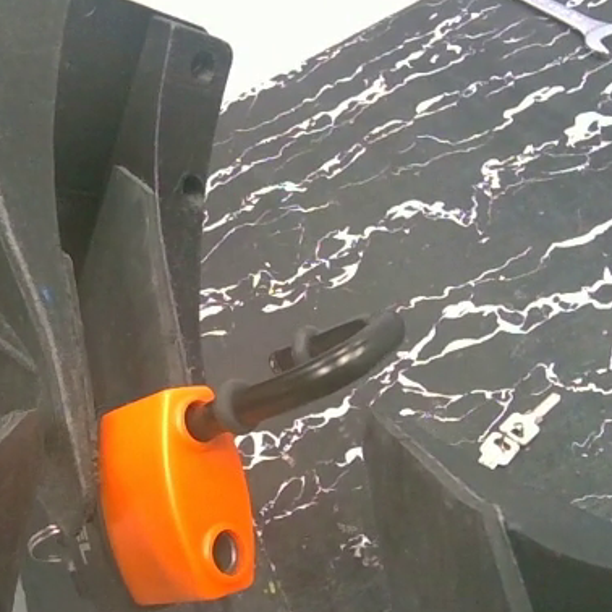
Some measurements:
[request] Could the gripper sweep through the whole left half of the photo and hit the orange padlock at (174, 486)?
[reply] yes
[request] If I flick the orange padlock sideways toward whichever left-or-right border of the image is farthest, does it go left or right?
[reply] right
